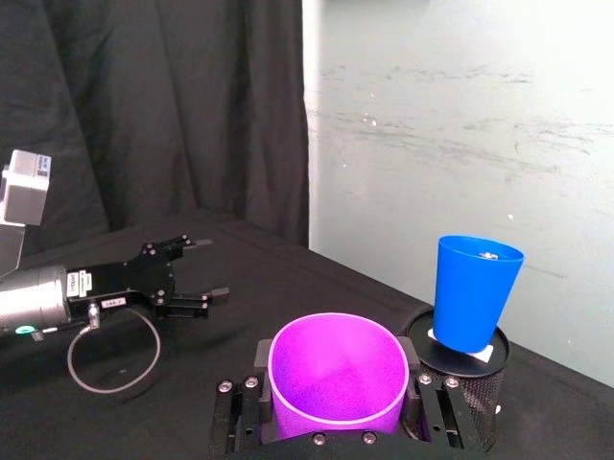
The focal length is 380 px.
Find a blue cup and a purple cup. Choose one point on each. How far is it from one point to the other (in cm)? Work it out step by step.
Blue cup: at (478, 268), depth ≈ 27.0 cm
Purple cup: at (338, 366), depth ≈ 16.7 cm
Difference in the image plane ≈ 11.4 cm
Depth difference = 27.0 - 16.7 = 10.3 cm
Total distance = √(difference in the image plane² + depth difference²) = √(11.4² + 10.3²) = 15.4 cm
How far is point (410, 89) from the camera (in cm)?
76.6
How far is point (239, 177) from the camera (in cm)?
94.8
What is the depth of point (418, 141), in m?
0.788
